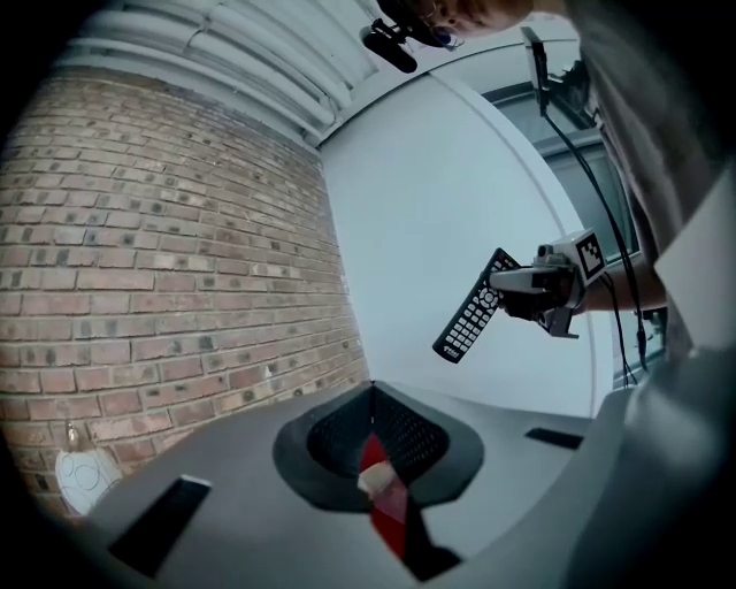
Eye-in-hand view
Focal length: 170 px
Does the surface at (349, 382) lie beyond 34 cm of the camera?
Options: No | Yes
Answer: Yes
Judge whether the surface at (312, 205) lies more than 50 cm away from the camera.
Options: No | Yes
Answer: Yes
Depth to the surface at (317, 413), please.
Options: 3 cm | 7 cm
Answer: 7 cm
Depth reading at the surface at (349, 192)?
Options: 171 cm | 61 cm | 102 cm | 37 cm
Answer: 102 cm
Checking: how far is the surface at (363, 335) from the surface at (349, 192)?
Options: 90 cm | 190 cm
Answer: 90 cm
Pick the nearer of the surface at (343, 136) and the surface at (332, 314).
Options: the surface at (343, 136) | the surface at (332, 314)
Answer: the surface at (332, 314)
